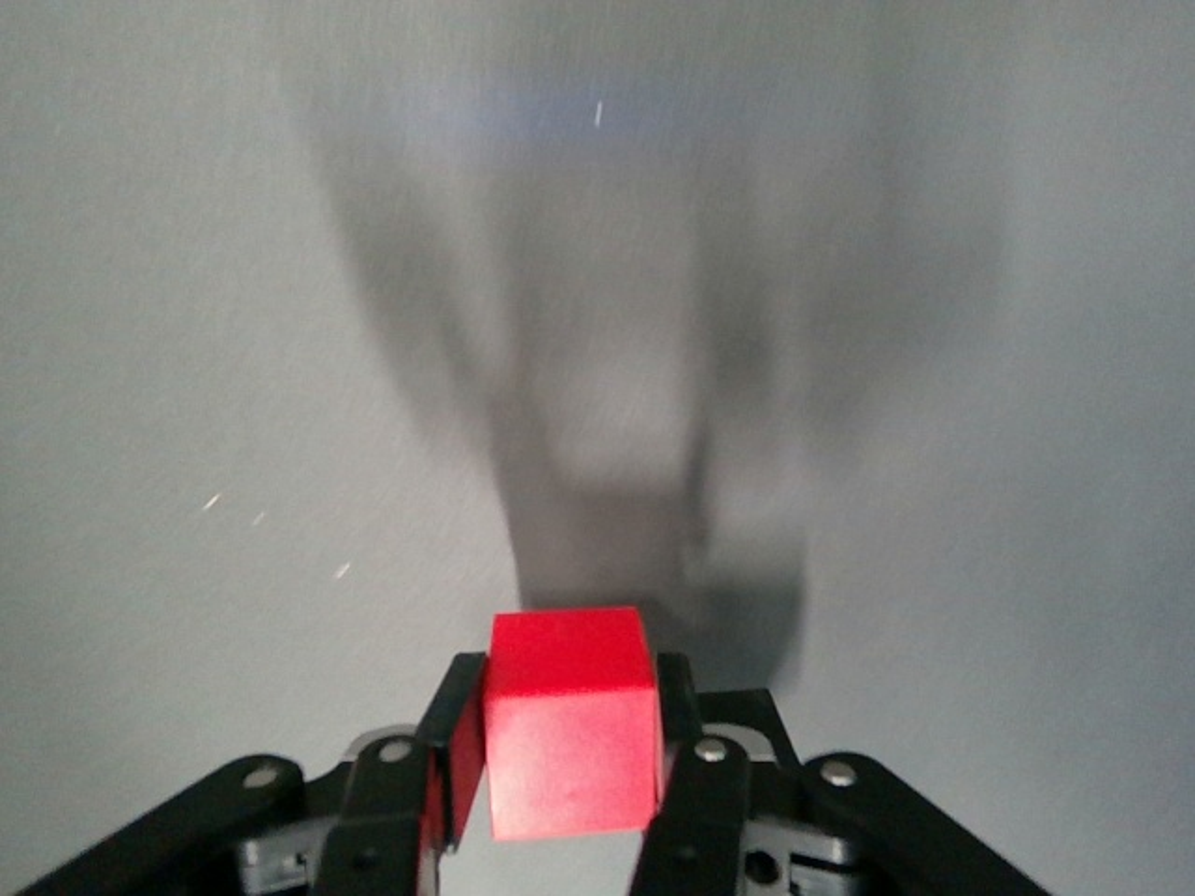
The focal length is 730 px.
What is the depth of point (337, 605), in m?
0.194
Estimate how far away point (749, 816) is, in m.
0.103
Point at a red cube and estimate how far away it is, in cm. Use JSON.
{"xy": [572, 695], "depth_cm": 14.0}
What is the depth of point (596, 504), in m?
0.180
